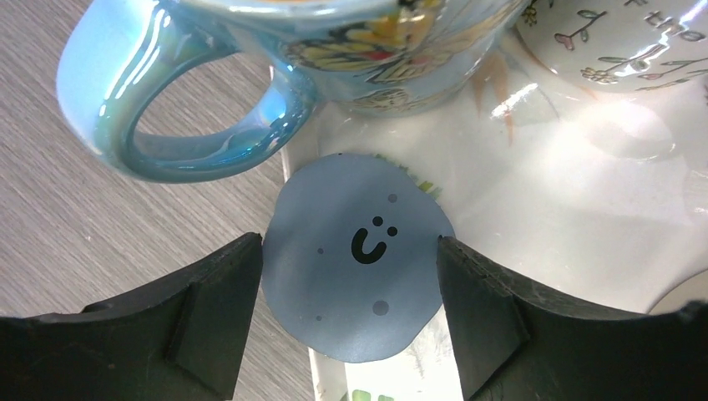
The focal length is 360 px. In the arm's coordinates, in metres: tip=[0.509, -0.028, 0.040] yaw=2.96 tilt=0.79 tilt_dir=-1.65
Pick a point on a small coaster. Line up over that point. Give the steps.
Small coaster: at (357, 227)
Where the gripper would land: (347, 246)
Gap right in the picture ≈ 0.004 m
Gap up in the picture ≈ 0.009 m
Picture right, in the arm's axes = (cos(yaw), sin(yaw)) = (cos(2.96), sin(2.96)) = (-0.984, 0.181)
Picture up, in the arm's axes = (-sin(yaw), cos(yaw)) = (-0.181, -0.984)
Move = gap right × picture right + gap up × picture up = 0.004 × (-0.984, 0.181) + 0.009 × (-0.181, -0.984) = (-0.006, -0.008) m
Target = tip + move = (0.509, -0.028) + (-0.006, -0.008) = (0.503, -0.036) m
Length of the move = √((-0.006)² + (-0.008)²) = 0.010 m
Lined up before the move (within 0.02 m)? 0.010 < 0.02, so yes
